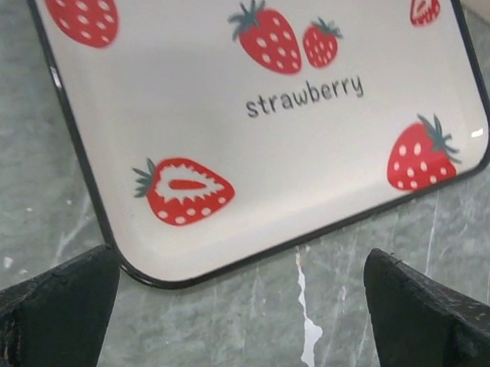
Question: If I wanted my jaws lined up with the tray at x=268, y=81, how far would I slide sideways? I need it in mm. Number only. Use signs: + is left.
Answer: -13

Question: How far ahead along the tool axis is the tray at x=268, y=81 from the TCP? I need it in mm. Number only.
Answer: 197

